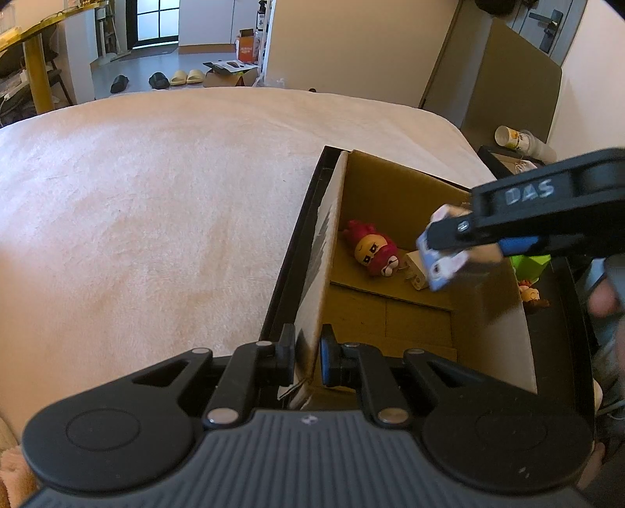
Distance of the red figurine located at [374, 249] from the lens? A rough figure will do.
25 cm.
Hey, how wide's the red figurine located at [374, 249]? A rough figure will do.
3 cm.
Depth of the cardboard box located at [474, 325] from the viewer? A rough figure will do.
21 cm.
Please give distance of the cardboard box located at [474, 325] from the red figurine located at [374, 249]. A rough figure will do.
11 cm.
